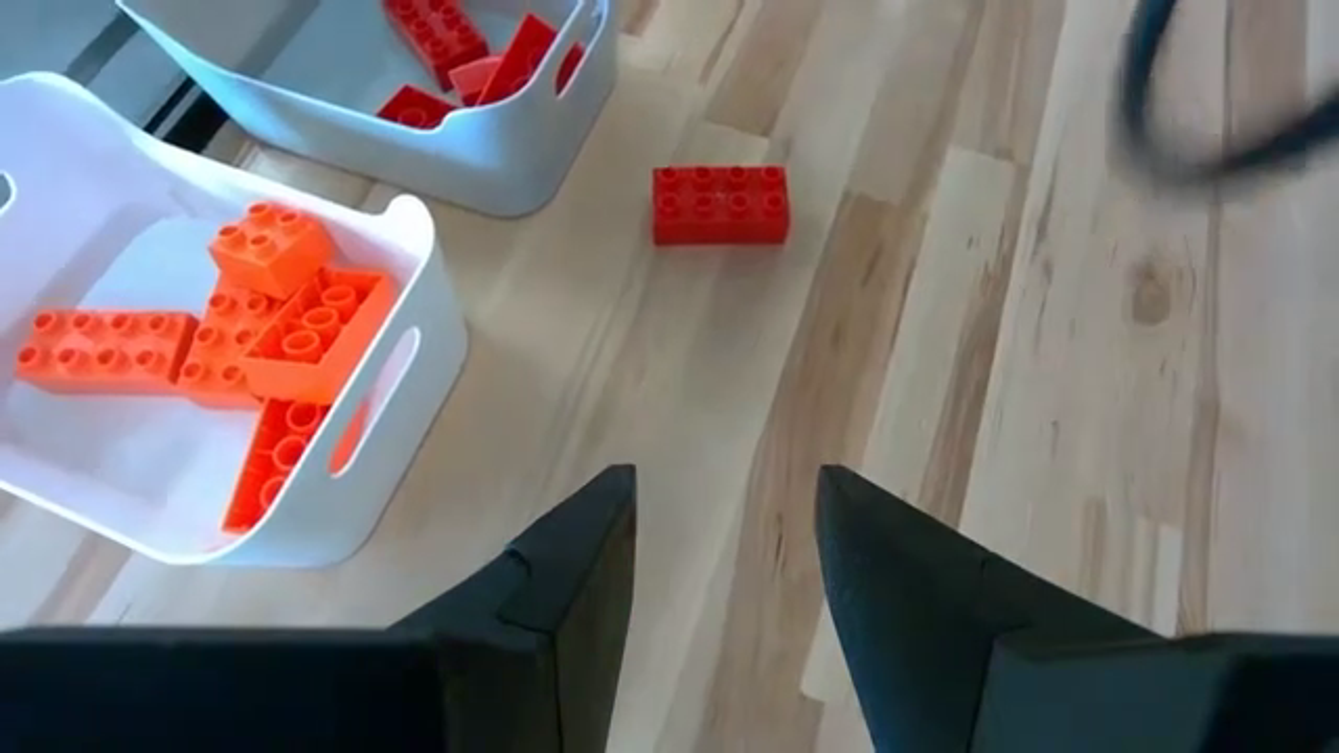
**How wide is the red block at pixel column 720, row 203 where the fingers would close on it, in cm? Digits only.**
3.5

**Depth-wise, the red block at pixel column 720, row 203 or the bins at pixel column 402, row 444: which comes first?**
bins

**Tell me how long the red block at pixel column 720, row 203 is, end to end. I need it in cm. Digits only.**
6.2

